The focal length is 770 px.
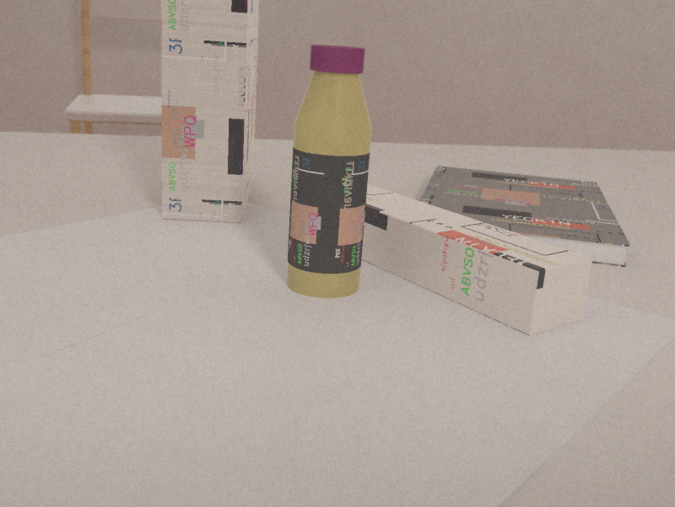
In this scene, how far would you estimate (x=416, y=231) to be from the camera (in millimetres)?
473

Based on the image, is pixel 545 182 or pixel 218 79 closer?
pixel 218 79

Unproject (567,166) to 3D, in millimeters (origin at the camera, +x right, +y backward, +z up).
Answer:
(280, -933, 106)

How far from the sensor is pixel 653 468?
0.297m

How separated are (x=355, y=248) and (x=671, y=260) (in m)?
0.269

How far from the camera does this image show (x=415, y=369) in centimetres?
36.4

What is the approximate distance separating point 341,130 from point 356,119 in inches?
0.45

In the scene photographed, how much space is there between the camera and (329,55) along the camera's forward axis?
41.4 centimetres

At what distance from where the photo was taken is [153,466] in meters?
0.275

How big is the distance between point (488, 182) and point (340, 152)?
0.334 meters

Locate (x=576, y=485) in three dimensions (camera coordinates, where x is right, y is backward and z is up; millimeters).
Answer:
(88, -282, -85)

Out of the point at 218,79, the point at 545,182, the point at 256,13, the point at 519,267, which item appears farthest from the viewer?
the point at 545,182

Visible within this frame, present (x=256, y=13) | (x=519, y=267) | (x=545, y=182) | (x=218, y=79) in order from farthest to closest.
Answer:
(x=545, y=182) → (x=256, y=13) → (x=218, y=79) → (x=519, y=267)

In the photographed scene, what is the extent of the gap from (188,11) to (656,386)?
1.274 ft

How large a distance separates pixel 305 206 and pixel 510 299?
0.125 m

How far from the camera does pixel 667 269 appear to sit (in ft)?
1.799

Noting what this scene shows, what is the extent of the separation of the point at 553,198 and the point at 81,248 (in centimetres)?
40.0

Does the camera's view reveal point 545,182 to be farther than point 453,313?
Yes

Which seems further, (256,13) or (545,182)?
(545,182)

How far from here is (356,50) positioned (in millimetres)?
416

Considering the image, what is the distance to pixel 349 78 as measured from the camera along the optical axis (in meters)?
0.421

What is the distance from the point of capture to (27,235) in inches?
20.67

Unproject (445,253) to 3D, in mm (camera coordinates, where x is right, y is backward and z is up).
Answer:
(64, -455, 0)
